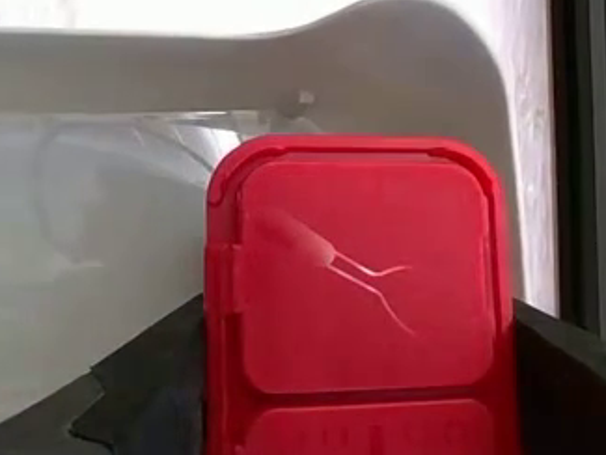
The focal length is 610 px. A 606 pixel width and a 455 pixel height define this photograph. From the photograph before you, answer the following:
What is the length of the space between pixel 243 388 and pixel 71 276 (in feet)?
0.347

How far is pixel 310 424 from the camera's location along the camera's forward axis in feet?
0.281

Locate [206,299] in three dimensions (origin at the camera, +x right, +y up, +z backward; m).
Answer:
(-0.014, -0.011, -0.090)

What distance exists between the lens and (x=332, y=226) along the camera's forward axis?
89mm

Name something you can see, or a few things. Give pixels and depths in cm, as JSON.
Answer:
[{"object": "red-topped spice box", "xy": [362, 344], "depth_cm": 8.8}]

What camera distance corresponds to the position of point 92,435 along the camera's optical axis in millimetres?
60

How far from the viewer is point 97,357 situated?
175mm

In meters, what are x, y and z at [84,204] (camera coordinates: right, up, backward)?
(-0.064, 0.007, -0.176)

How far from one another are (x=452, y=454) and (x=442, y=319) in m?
0.019

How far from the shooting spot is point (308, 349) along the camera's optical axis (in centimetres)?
8.7

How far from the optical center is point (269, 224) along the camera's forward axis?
0.088m

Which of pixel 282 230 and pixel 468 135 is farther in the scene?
pixel 468 135

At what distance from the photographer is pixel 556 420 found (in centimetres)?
8.5

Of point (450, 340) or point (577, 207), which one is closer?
point (450, 340)

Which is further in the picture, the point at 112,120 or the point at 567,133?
the point at 567,133

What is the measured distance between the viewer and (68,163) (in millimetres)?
175

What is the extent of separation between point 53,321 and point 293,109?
0.092 meters

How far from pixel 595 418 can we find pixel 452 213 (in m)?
0.033
